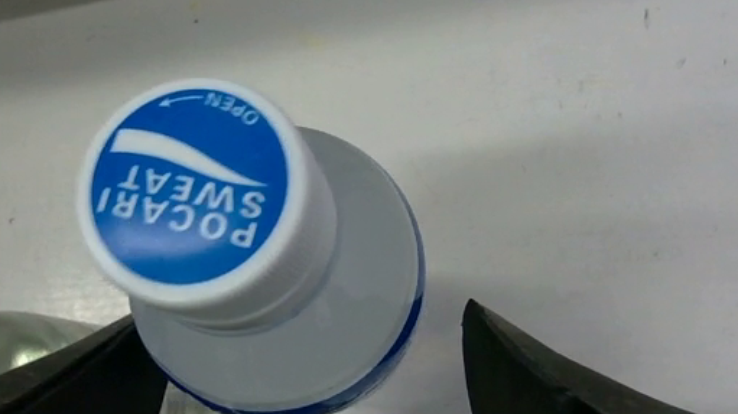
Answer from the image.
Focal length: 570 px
(1) How far must I translate sideways so my jaws align with the bottle at <259, 243>?
Solution: Probably 0.5 centimetres left.
